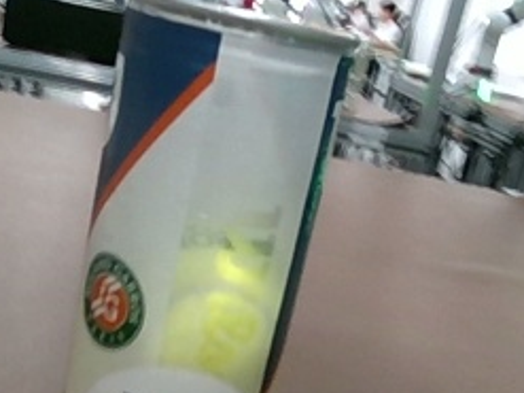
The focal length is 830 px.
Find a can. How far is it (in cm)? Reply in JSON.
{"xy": [228, 98], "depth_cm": 22.6}
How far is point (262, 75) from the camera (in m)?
0.225
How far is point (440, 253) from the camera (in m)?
0.903
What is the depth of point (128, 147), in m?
0.240
